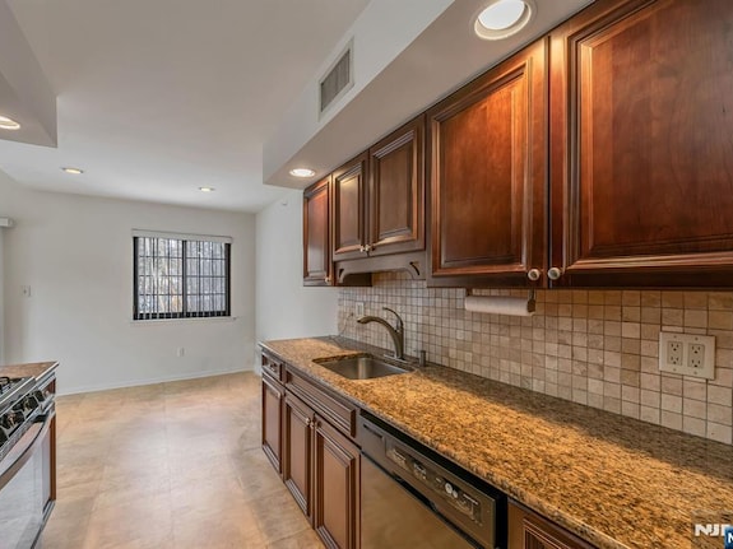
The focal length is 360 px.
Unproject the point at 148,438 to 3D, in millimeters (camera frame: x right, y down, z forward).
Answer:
(-1913, 1442, 3112)

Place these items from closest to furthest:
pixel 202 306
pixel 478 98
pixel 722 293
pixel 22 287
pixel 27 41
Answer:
pixel 722 293 → pixel 478 98 → pixel 27 41 → pixel 22 287 → pixel 202 306

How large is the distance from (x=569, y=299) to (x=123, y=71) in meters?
2.34

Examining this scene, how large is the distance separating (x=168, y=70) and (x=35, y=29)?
0.50 meters

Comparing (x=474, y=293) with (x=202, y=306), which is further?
(x=202, y=306)

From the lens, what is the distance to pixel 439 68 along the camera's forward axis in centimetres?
125

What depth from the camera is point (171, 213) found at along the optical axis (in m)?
4.87

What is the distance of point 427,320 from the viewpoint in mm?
2065

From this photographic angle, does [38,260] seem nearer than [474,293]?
No

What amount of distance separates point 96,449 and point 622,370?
369 centimetres

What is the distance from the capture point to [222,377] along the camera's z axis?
5027mm

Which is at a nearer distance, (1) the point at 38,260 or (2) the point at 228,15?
(2) the point at 228,15

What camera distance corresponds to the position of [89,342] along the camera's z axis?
441cm

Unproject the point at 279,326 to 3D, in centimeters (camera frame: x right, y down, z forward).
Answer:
(-110, 66, 452)

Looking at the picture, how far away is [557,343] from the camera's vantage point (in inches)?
55.2

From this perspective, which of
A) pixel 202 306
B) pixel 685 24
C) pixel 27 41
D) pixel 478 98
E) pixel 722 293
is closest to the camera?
pixel 685 24

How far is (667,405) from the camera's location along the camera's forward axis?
110 centimetres

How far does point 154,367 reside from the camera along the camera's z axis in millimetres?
4780

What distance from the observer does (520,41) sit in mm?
1103

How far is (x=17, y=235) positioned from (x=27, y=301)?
2.48 ft

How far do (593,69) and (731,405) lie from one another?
3.24 ft

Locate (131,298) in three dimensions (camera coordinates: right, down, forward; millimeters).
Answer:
(-3079, 318, 4654)

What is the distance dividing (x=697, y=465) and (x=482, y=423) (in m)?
0.52
